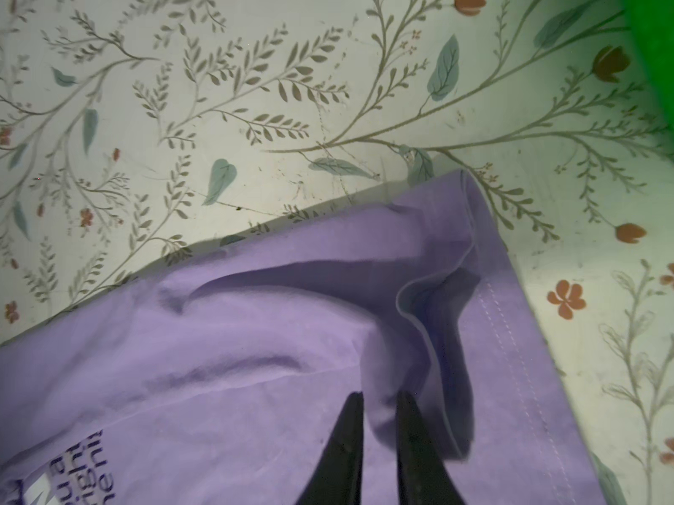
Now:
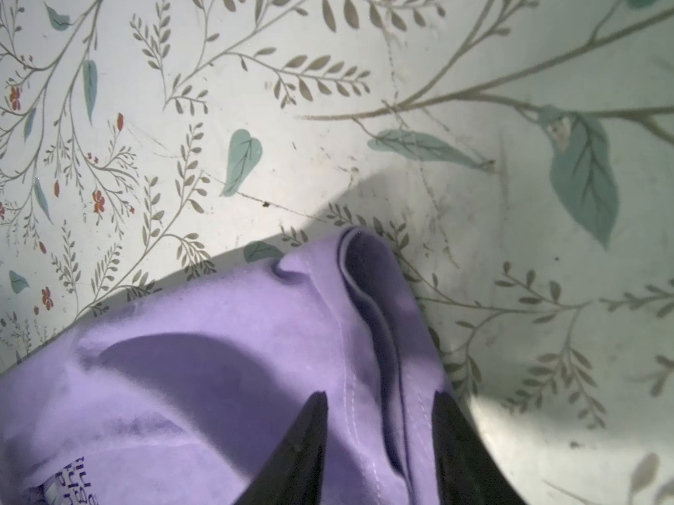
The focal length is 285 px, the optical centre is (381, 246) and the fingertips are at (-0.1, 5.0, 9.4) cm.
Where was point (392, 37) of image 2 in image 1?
[321, 106]
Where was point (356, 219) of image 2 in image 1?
[302, 213]
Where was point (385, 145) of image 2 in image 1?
[319, 167]
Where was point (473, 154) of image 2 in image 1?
[368, 171]
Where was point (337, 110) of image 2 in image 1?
[288, 147]
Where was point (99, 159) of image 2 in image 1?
[91, 183]
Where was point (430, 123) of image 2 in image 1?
[344, 154]
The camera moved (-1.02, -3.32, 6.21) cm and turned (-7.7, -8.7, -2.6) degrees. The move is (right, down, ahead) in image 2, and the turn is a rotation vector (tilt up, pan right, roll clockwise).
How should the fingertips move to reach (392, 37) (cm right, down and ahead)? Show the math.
Match in image 1: (321, 106)
Lens distortion: small
Without the rotation = (321, 106) rotated by (7.7, 8.7, 2.6) degrees = (370, 56)
Shift in x = 370 - 392 = -22 px
Pixels from centre = 370 - 381 = -11 px
Depth = (focal length * move right - pixels from centre * move ahead) / shift = (285 * (-1.02) - (-11) * 6.21) / (-22) = (-290.7 - (-68.31)) / (-22) = -222.39 / (-22) = 10.1 cm
Right of the camera ~ 0.4 cm
Down from the camera ~ -7.0 cm
From the fingertips = (right, down, depth) - fingertips = (0.4, -7.0, 10.1) - (-0.1, 5.0, 9.4) = (0.5, -12.0, 0.7) cm
Is that point where the fingertips would close? no
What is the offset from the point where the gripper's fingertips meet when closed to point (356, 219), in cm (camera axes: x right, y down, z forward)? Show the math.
Match in image 1: (302, 213)
Lens distortion: small
Without the rotation = (302, 213) rotated by (7.7, 8.7, 2.6) degrees = (348, 172)
Shift in y = 172 - 219 = -47 px
Pixels from centre = 172 - 246 = -74 px
Depth = (focal length * move down - pixels from centre * move ahead) / shift = (285 * (-3.32) - (-74) * 6.21) / (-47) = (-946.2 - (-459.54)) / (-47) = -486.66 / (-47) = 10.4 cm
Right of the camera = (x - centre x) * depth / focal length = (356 - 381) * 10.4 / 285 = -0.9 cm
Down from the camera = (y - centre y) * depth / focal length = (219 - 246) * 10.4 / 285 = -1.0 cm
From the fingertips = (right, down, depth) - fingertips = (-0.9, -1.0, 10.4) - (-0.1, 5.0, 9.4) = (-0.8, -6.0, 1.0) cm
Is that point where the fingertips would close? no
